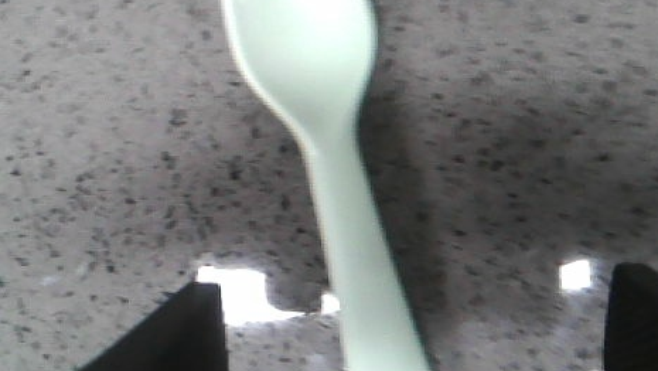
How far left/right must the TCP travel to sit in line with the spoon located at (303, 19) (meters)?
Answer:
left by 0.025 m
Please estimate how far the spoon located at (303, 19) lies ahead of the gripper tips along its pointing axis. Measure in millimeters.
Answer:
64 mm
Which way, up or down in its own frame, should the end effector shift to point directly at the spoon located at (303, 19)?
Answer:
up
